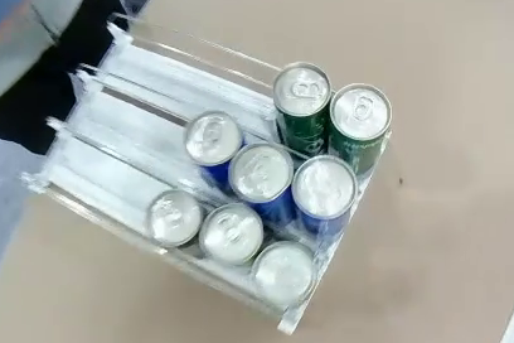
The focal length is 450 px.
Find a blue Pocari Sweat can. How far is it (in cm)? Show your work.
Location: (325, 183)
Opposite edges: (292, 196), (355, 196)
Apparent size = 355 - 292 = 63 px
Actual size ≈ 5.1 cm
Distance = focal length × actual size / apparent size = 450 × 5.1 / 63 = 36.4 cm
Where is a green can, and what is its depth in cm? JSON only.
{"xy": [362, 107], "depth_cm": 36.0}
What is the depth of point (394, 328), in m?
0.461
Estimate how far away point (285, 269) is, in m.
0.368
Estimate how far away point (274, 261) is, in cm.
37.0
